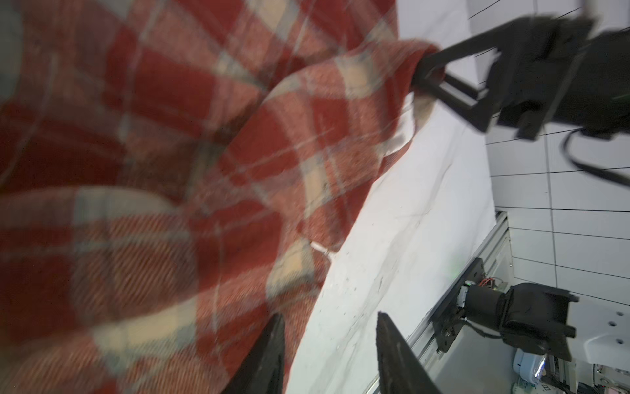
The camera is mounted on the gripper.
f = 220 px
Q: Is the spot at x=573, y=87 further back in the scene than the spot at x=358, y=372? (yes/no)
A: no
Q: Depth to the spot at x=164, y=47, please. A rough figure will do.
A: around 15 centimeters
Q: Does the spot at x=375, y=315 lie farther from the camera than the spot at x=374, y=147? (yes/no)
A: yes
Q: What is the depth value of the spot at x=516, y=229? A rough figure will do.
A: around 58 centimeters
